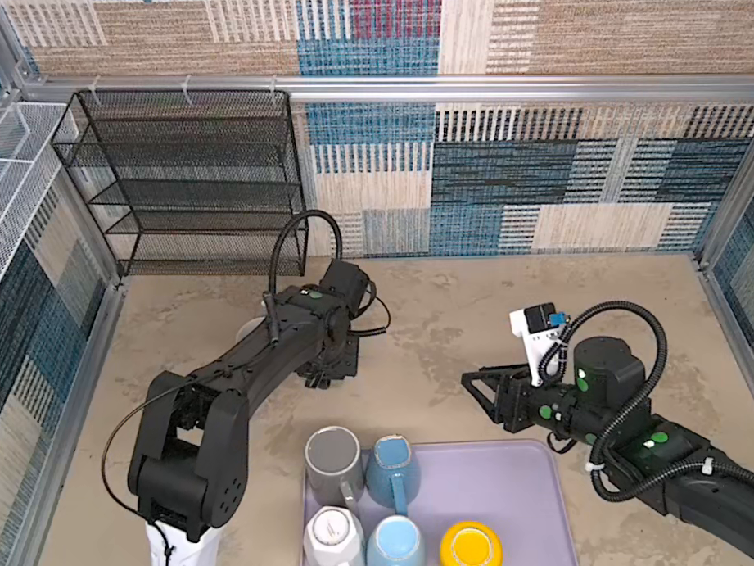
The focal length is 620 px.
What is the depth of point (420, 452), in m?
0.977
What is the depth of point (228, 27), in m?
0.901
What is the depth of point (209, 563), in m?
0.624
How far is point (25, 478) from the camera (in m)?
0.969
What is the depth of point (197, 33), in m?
0.908
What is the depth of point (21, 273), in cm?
97.5
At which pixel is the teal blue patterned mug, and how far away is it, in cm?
(392, 476), 84.8 cm
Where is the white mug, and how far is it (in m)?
(333, 545), 0.769 m
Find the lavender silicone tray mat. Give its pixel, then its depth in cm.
(489, 542), 78.2 cm
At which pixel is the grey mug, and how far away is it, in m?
(332, 456), 0.846 m
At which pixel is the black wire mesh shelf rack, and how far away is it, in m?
(178, 182), 1.122 m
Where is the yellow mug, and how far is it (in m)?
(472, 554), 0.771 m
